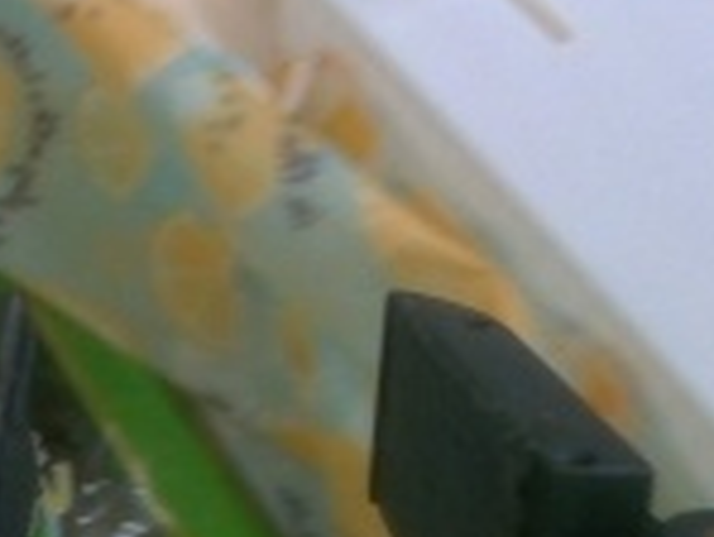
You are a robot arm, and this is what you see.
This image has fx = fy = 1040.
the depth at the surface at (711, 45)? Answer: around 31.2 cm
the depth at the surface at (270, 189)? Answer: around 16.5 cm
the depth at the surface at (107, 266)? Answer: around 19.1 cm
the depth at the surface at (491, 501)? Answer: around 8.1 cm
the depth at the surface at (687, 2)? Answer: around 32.0 cm
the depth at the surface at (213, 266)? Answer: around 17.7 cm
